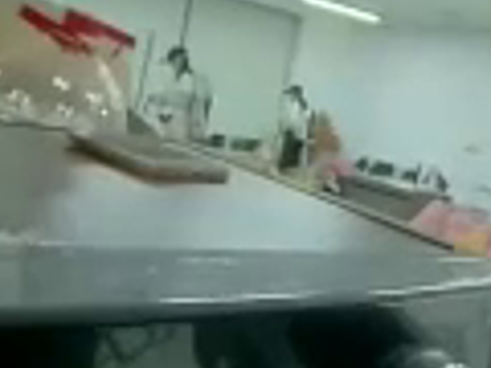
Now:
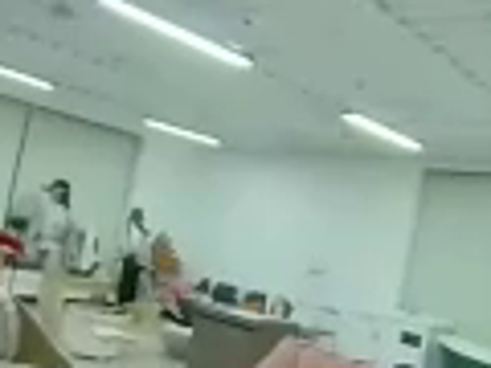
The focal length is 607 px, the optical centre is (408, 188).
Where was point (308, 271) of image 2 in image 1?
[465, 149]
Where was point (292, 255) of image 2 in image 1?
[450, 133]
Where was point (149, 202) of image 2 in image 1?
[308, 80]
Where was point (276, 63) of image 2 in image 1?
out of view
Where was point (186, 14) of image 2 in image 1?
out of view
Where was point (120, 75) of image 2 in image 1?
out of view
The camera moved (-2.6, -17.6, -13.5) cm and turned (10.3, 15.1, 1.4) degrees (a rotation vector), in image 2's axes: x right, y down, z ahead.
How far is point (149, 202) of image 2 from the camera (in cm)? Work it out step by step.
Match in image 1: (308, 80)
Lens distortion: too large to triangulate
Depth ≈ 620.3 cm
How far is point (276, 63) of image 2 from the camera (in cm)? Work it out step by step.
Match in image 1: out of view, so can't triangulate
Depth ≈ 504.5 cm
